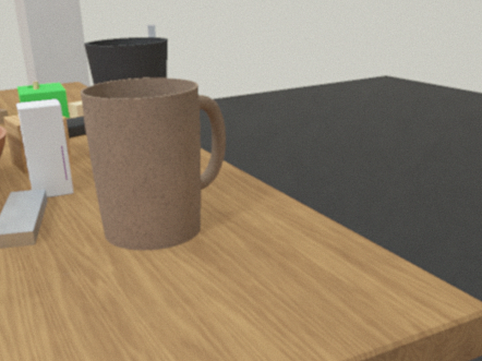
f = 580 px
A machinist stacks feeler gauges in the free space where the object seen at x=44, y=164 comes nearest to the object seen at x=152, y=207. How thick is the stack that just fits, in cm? 7.3
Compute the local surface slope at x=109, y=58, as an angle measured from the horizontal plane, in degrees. 84
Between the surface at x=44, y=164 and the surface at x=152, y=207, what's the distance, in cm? 14.6
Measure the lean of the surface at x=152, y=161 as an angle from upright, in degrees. 2
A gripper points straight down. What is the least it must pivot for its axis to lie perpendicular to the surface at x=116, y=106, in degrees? 90
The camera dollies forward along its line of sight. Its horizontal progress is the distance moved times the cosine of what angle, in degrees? 19
